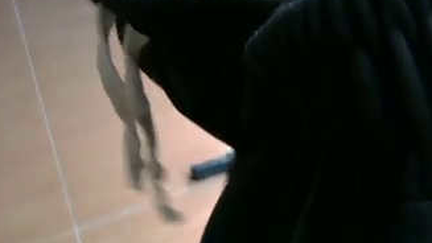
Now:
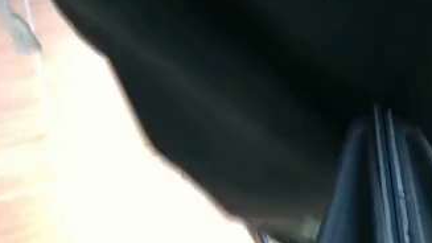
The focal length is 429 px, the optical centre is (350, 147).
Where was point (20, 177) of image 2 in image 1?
[36, 228]
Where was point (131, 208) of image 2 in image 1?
out of view
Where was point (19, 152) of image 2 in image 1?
[33, 203]
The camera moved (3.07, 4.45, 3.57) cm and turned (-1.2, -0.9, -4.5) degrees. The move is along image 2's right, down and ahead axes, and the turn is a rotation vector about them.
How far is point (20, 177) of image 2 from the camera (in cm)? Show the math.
Match in image 1: (36, 228)
Lens distortion: too large to triangulate
Depth ≈ 107.9 cm
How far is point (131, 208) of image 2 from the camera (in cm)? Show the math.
Match in image 1: out of view, so can't triangulate
Depth ≈ 111.4 cm
